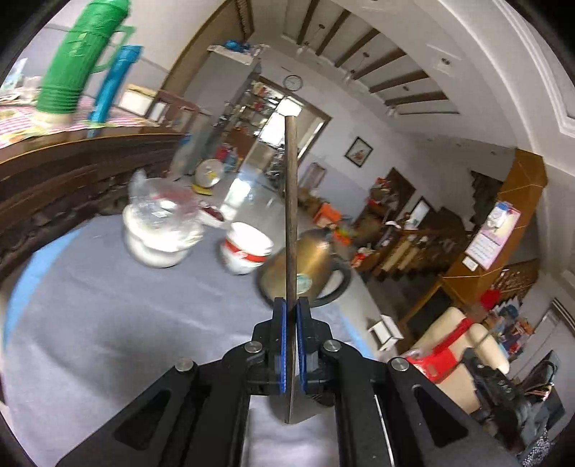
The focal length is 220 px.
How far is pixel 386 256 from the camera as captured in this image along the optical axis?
10.171ft

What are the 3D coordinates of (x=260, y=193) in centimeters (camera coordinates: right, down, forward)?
(-48.7, -98.6, 403.6)

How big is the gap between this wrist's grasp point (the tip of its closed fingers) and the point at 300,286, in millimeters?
387

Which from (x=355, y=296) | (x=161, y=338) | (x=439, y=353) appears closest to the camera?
(x=161, y=338)

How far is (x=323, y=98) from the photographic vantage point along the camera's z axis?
3761 millimetres

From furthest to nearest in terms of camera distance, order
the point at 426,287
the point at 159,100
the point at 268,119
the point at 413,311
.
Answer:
the point at 268,119, the point at 426,287, the point at 413,311, the point at 159,100

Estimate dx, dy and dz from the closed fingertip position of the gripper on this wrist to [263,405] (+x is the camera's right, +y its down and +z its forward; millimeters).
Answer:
(-38, 233, 170)

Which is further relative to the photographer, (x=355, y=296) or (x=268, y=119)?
(x=268, y=119)

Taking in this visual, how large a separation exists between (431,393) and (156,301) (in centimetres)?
42.3

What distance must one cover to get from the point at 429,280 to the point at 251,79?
404.1cm

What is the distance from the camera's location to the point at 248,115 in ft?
12.822

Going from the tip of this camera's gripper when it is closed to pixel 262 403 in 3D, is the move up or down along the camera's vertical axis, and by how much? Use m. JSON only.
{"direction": "down", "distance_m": 0.230}

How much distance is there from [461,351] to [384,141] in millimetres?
4513

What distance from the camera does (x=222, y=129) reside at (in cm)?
286.7

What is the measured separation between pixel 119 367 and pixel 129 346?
0.140 feet

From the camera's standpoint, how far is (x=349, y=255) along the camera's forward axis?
3896mm

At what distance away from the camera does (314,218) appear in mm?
4369

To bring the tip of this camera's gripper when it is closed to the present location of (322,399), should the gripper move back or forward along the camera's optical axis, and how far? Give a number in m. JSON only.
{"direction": "forward", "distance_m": 0.131}

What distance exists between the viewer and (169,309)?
14.02 inches

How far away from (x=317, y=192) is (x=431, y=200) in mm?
3331

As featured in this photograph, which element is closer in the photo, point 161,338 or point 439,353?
point 161,338

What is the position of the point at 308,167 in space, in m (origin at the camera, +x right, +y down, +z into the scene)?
(0.465, -1.650, 4.421)

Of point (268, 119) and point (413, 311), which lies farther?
point (268, 119)

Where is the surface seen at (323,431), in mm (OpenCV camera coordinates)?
(67, 343, 296)

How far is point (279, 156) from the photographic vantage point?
4.644 metres

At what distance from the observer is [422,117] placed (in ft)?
9.067

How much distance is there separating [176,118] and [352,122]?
4000 millimetres
